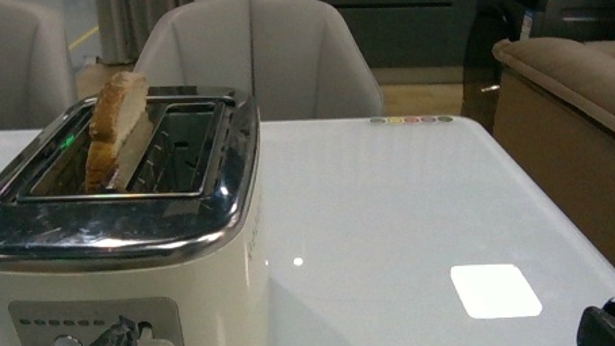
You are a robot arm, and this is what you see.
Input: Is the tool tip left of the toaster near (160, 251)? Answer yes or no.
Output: no
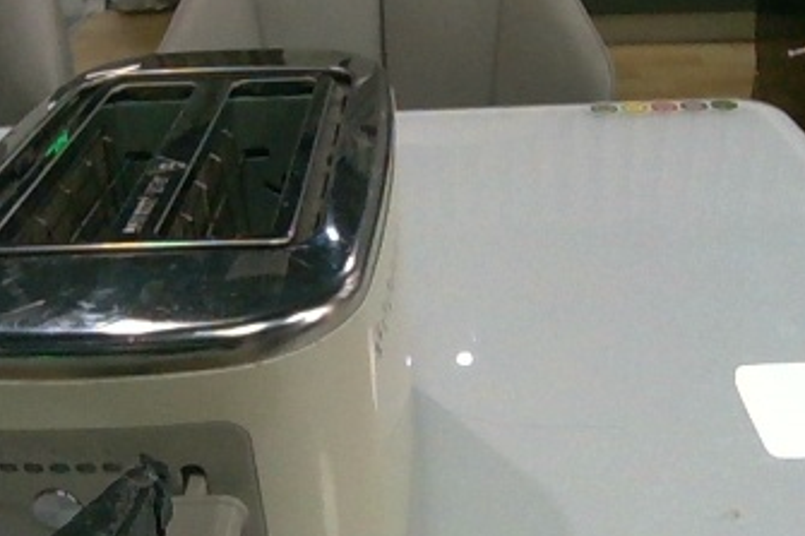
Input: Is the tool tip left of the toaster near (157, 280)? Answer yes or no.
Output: no
